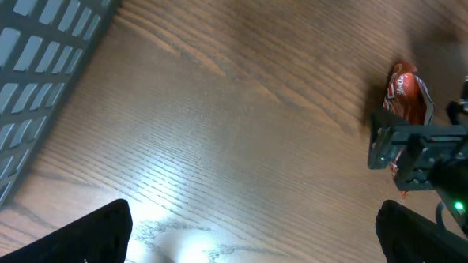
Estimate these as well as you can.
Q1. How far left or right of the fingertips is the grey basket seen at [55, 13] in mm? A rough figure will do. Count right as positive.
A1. -140

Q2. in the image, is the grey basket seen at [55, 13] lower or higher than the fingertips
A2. higher

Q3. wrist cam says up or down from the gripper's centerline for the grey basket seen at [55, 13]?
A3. up

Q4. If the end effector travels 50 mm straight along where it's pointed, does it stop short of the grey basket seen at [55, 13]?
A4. yep

